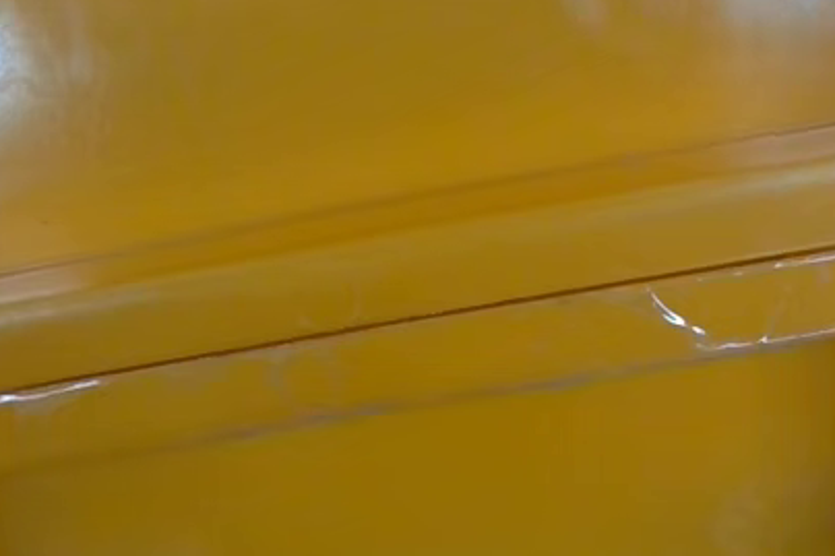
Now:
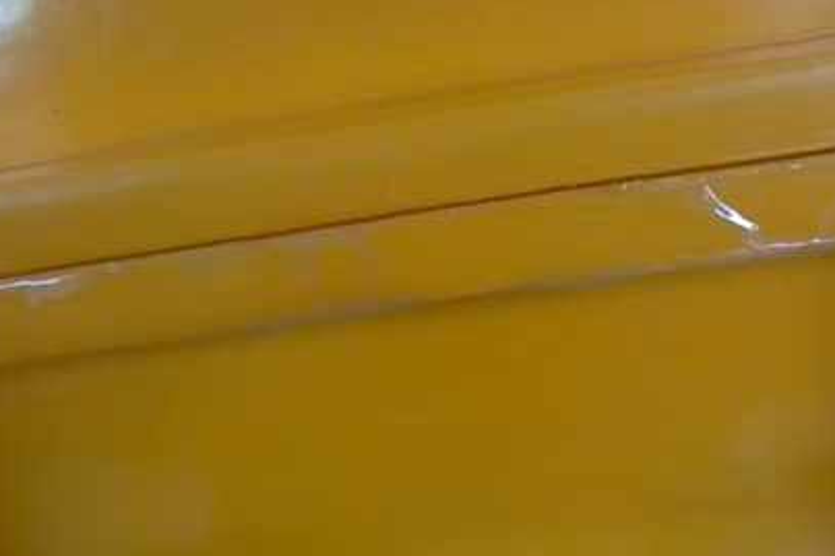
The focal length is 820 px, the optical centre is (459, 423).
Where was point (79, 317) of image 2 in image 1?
[67, 432]
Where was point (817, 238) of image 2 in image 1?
[764, 338]
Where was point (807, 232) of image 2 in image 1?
[754, 333]
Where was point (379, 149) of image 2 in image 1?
[346, 271]
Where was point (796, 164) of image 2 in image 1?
[739, 272]
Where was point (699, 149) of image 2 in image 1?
[647, 261]
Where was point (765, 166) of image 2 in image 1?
[710, 274]
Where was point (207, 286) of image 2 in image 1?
[188, 400]
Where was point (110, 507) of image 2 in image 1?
out of view
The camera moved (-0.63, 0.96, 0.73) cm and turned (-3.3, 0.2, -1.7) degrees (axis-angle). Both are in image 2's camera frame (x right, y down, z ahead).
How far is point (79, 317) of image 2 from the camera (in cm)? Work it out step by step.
In image 1: (67, 432)
Lens distortion: small
Corrected for the turn = (67, 432) rotated by (3.3, -0.2, 1.7) degrees = (64, 373)
Disparity in y = 373 − 317 = 56 px
Pixels from centre = 373 − 423 = -50 px
Depth = (focal length × move down − pixels from centre × move ahead) ÷ disparity = (820 × 0.96 − (-50) × 0.73) ÷ 56 = (787.2 − (-36.5)) ÷ 56 = 823.7 ÷ 56 = 14.7 cm
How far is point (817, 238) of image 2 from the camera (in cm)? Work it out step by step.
In image 1: (764, 338)
Lens distortion: small
Corrected for the turn = (764, 338) rotated by (3.3, -0.2, 1.7) degrees = (766, 299)
Disparity in y = 299 − 238 = 61 px
Pixels from centre = 299 − 423 = -124 px
Depth = (focal length × move down − pixels from centre × move ahead) ÷ disparity = (820 × 0.96 − (-124) × 0.73) ÷ 61 = (787.2 − (-90.52)) ÷ 61 = 877.72 ÷ 61 = 14.4 cm
